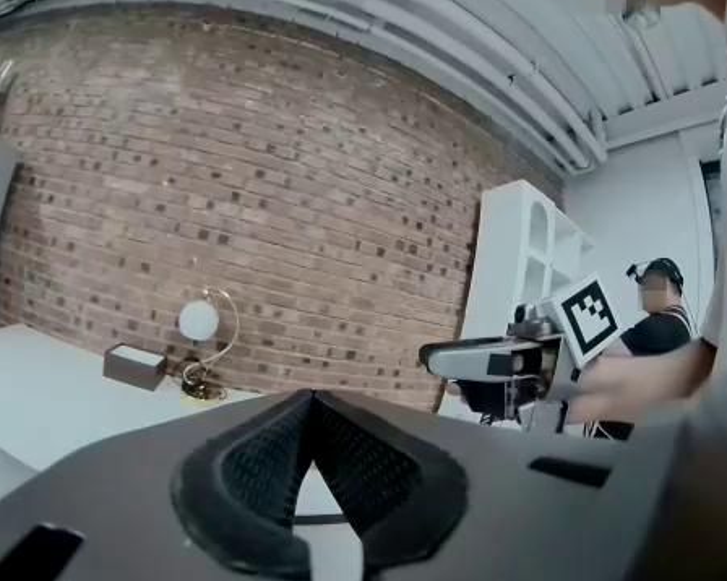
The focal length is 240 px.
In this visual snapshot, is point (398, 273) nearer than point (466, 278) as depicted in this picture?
Yes

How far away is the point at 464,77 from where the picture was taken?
111.6cm

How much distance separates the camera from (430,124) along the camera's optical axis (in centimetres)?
119.3

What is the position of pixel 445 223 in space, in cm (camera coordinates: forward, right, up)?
(124.6, 43.1, 34.1)

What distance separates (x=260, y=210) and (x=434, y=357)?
2.834ft

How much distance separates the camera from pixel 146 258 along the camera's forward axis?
68.7 cm

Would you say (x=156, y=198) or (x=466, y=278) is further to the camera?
(x=466, y=278)

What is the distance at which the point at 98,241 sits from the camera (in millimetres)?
587

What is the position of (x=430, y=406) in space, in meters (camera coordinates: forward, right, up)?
(1.301, 0.380, -0.631)

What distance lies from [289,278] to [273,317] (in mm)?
169

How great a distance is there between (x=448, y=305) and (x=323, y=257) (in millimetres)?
710

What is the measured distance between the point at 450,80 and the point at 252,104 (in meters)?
1.188

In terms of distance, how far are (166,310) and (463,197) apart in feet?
5.038

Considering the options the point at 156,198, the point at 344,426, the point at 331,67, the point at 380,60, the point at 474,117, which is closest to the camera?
the point at 344,426

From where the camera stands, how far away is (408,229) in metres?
1.149

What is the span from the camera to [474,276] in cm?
125.1

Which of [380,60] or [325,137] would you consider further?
[380,60]

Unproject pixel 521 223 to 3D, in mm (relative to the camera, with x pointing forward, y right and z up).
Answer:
(1042, 733, 291)

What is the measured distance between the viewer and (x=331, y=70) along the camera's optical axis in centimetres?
93.5

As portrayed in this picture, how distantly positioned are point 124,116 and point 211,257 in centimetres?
76.4

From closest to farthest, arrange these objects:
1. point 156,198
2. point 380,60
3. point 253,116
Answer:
point 156,198
point 253,116
point 380,60

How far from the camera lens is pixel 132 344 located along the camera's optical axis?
680 mm

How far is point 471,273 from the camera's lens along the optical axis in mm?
1344
